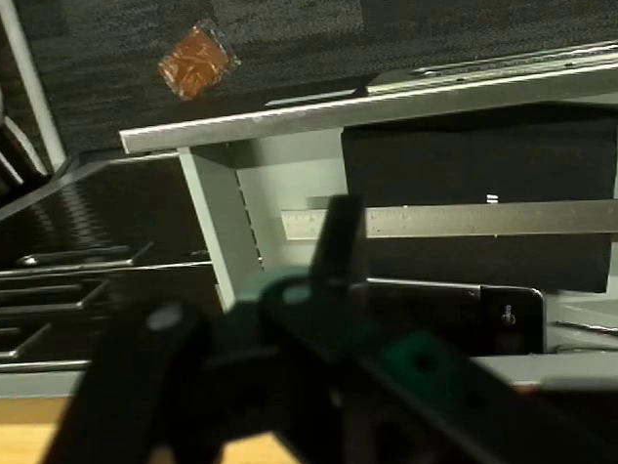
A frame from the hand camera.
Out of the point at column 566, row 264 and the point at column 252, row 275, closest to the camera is the point at column 566, row 264.
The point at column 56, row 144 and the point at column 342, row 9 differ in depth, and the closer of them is the point at column 342, row 9.
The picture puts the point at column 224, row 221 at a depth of 61.5 centimetres.
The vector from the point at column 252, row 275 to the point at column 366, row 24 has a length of 94.7 centimetres.
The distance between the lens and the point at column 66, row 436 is 9.1 centimetres.
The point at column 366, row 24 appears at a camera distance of 145.9 centimetres.
